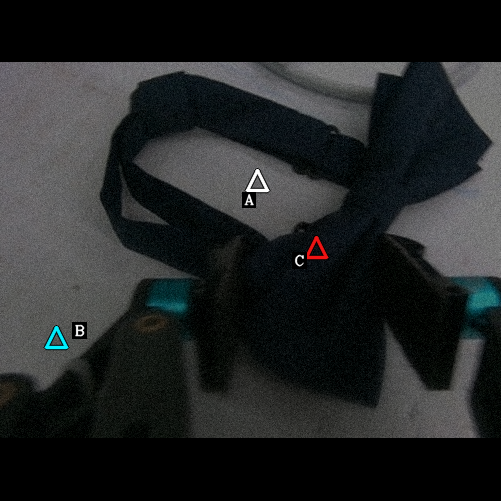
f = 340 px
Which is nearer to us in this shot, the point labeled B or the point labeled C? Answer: The point labeled C.
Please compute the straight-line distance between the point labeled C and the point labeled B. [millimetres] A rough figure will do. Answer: 82 mm.
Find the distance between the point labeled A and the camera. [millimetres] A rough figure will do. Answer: 125 mm.
